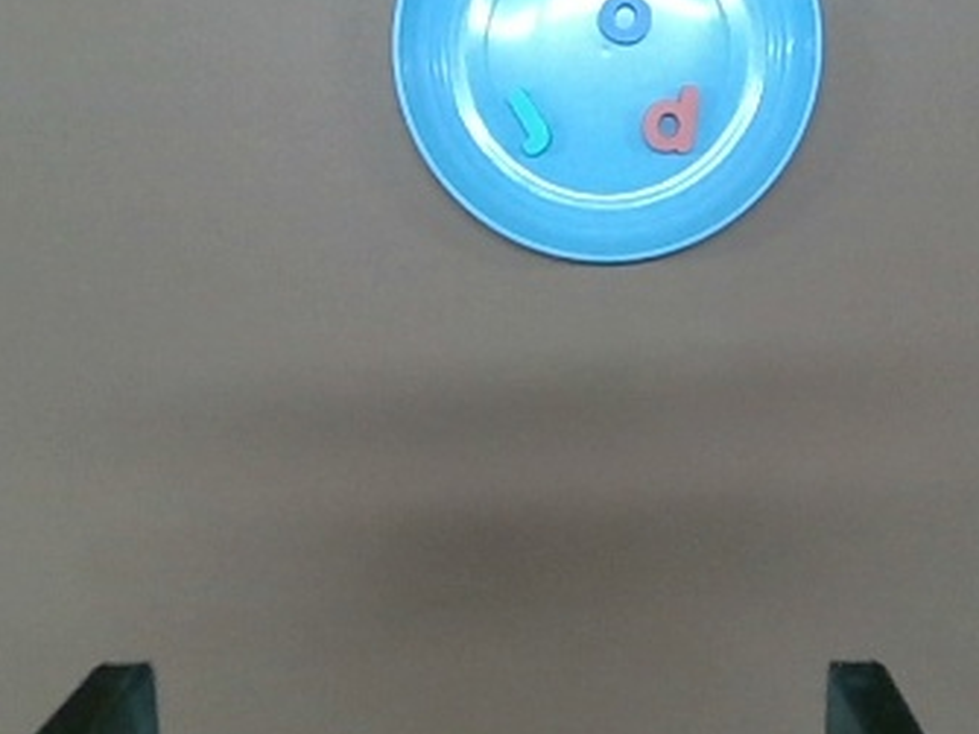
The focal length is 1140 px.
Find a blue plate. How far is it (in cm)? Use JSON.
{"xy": [469, 127], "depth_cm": 53.7}
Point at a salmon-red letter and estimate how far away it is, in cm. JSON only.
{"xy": [676, 121], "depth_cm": 54.1}
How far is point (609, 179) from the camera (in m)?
0.546
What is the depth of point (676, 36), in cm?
54.0
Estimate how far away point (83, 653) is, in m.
0.572
